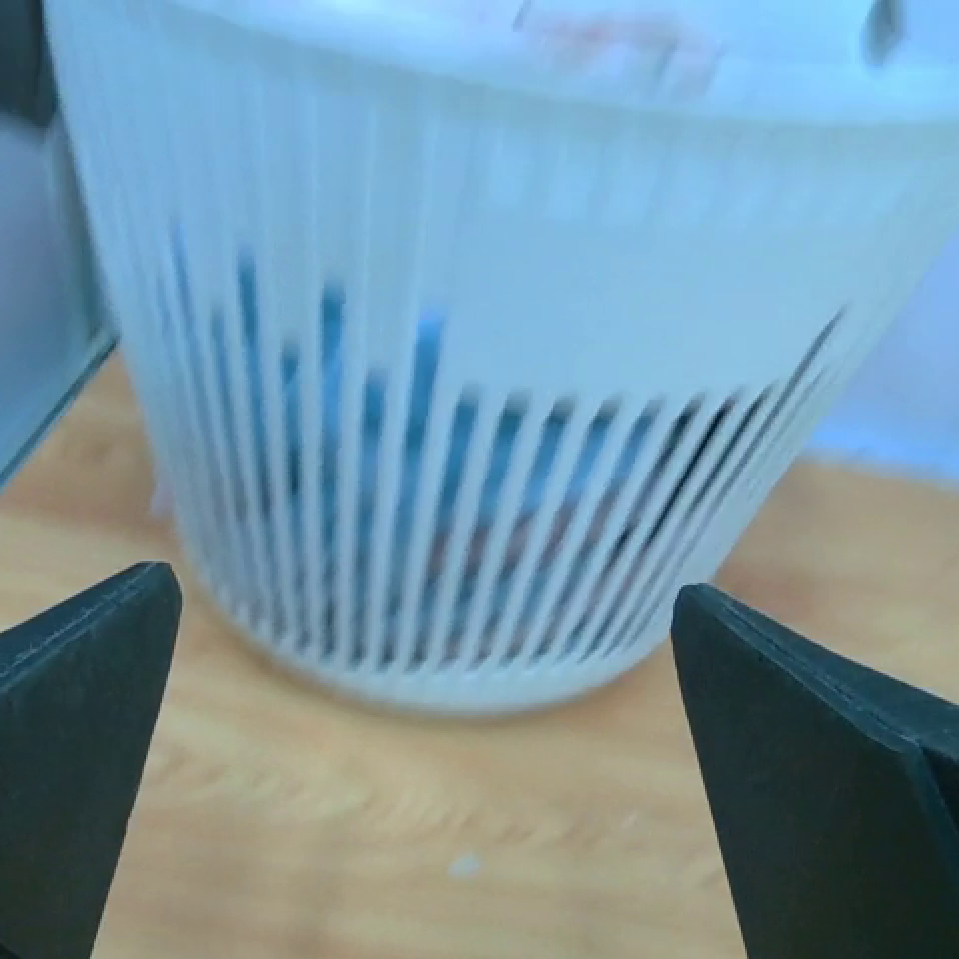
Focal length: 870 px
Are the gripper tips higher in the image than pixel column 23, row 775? Yes.
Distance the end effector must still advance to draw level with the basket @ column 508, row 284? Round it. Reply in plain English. 0.10 m more.
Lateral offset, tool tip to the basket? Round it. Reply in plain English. 0.02 m to the right, roughly.
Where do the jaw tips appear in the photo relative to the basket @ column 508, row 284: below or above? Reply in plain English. In the photo, the jaw tips are below the basket @ column 508, row 284.
